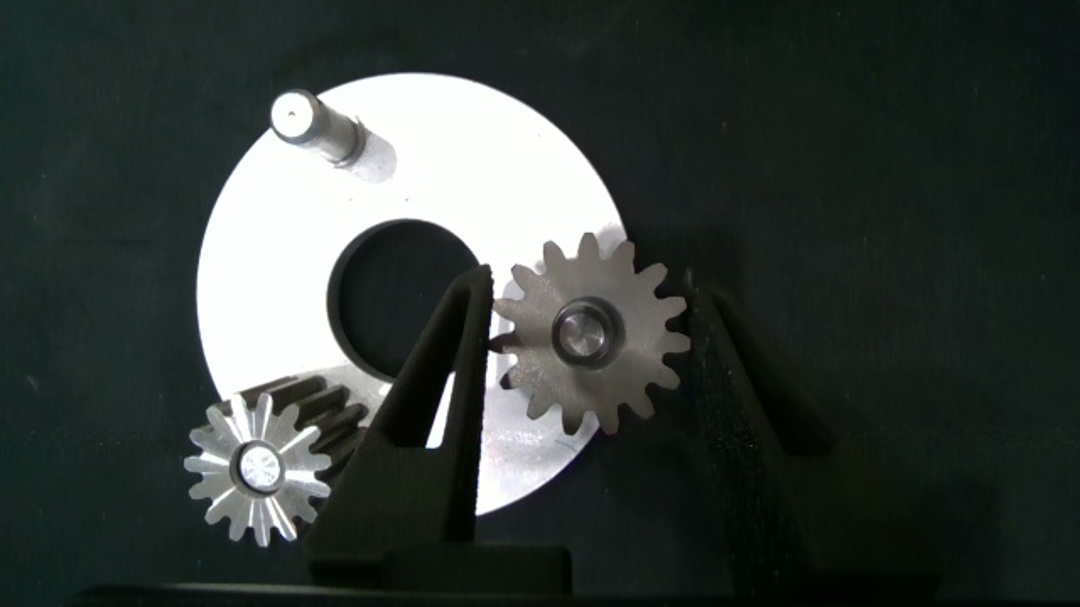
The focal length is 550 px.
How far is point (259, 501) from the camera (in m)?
0.140
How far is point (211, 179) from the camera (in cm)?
17.5
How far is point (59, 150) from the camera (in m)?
0.179
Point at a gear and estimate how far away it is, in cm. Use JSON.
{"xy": [591, 339], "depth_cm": 12.1}
